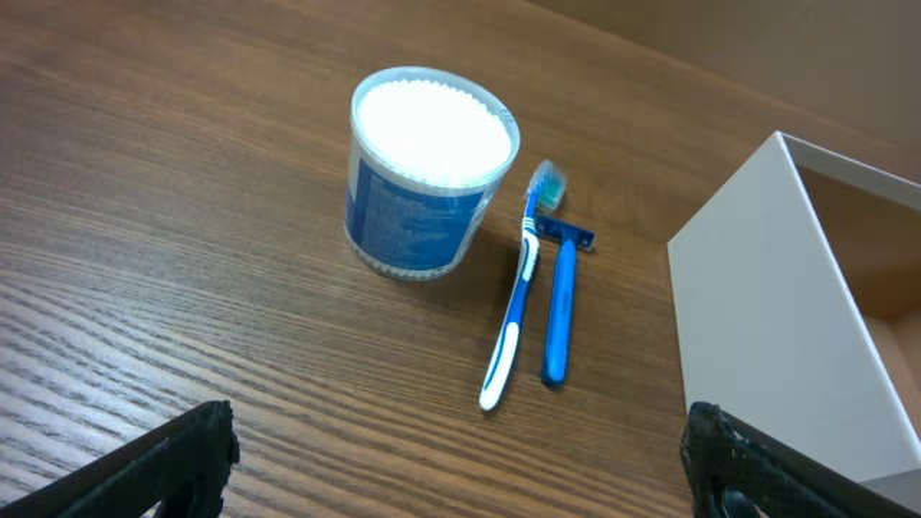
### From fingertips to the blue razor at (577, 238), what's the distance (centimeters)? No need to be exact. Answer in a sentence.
From the end effector fingertips to the blue razor at (577, 238) it is 23 centimeters.

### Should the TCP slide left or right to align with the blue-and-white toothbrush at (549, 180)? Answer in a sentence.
To bring the tool in line with the blue-and-white toothbrush at (549, 180), nudge it right.

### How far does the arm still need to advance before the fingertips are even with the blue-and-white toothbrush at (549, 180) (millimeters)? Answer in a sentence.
Looking down the gripper's axis, the fingertips are behind the blue-and-white toothbrush at (549, 180) by 255 millimeters.

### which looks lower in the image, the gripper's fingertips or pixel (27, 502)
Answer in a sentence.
In the image, pixel (27, 502) appears lower than the gripper's fingertips.

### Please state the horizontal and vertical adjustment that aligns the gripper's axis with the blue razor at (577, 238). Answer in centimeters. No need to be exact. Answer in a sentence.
To line the gripper up with the blue razor at (577, 238) in its own frame, it should move 8 centimeters to the right and 5 centimeters down.

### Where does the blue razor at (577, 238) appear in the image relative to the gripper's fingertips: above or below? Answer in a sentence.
The blue razor at (577, 238) appears above the gripper's fingertips in the image.

